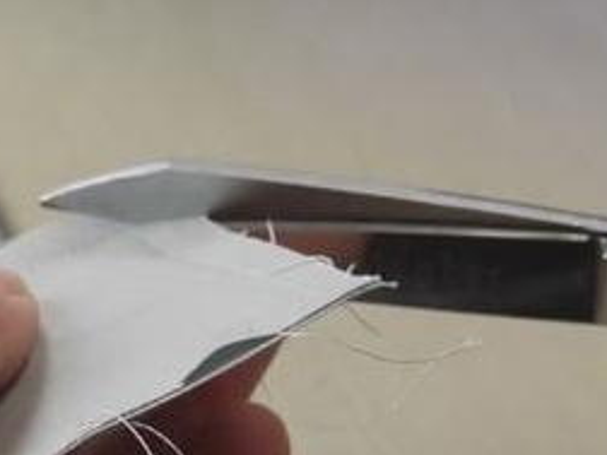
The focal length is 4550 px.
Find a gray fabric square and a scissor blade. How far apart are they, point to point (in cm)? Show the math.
Gray fabric square: pixel (102, 326), depth ~ 64.1 cm
Scissor blade: pixel (487, 275), depth ~ 65.6 cm
Difference across the image ~ 5.7 cm
Depth difference = 65.6 - 64.1 = 1.5 cm
Distance = sqrt(difference across the image**2 + depth difference**2) = sqrt(5.7**2 + 1.5**2) = 5.9 cm
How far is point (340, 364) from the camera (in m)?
0.74
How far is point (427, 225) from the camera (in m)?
0.65
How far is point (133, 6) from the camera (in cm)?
82.6
